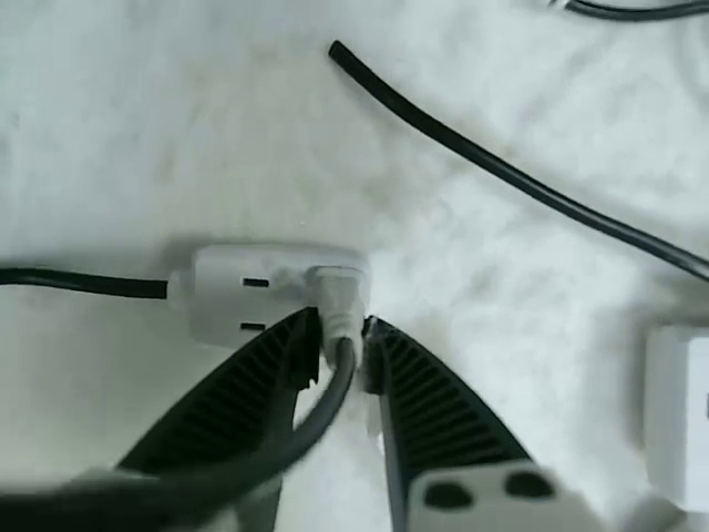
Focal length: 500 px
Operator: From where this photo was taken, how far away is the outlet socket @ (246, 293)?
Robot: Approx. 139 millimetres.
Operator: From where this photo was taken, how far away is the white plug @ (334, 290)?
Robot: Approx. 132 millimetres.
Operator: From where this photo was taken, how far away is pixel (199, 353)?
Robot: Approx. 145 millimetres.
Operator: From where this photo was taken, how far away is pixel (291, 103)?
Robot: Approx. 134 millimetres.
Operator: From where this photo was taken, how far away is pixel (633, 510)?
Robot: Approx. 154 millimetres.
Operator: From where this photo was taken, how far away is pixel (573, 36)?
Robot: Approx. 131 millimetres.
